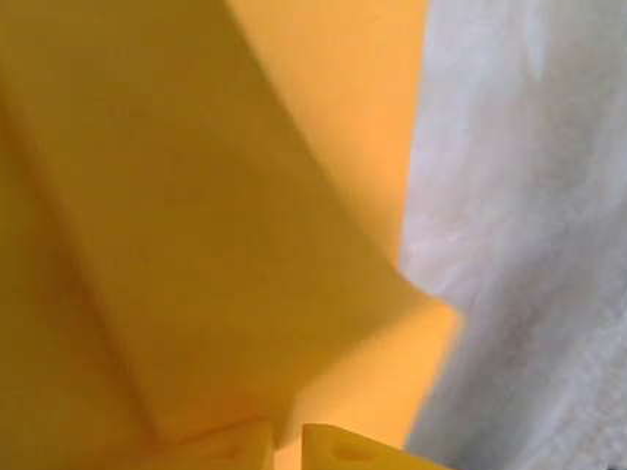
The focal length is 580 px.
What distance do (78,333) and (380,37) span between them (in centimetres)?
5.7

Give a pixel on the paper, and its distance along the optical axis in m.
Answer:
(119, 177), 0.057 m

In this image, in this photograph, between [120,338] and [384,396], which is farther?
[384,396]

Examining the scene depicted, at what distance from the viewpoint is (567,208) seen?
169 mm

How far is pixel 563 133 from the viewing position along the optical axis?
147 millimetres

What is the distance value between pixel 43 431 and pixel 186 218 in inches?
1.10

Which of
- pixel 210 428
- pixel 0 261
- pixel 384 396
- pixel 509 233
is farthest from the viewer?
pixel 509 233

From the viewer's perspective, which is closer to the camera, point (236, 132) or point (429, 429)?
point (236, 132)

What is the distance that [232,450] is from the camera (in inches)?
3.10

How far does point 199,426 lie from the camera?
0.078 m

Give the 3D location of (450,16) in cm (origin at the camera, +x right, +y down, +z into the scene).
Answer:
(2.3, -3.7, 9.9)

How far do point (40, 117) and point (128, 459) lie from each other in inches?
1.72

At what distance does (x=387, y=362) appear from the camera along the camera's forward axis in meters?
0.110

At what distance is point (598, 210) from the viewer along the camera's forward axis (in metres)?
0.187

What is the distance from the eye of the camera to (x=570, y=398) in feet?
0.831

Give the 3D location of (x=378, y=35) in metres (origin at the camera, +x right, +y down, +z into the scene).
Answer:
(0.009, -0.028, 0.083)

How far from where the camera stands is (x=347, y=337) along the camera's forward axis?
95 millimetres
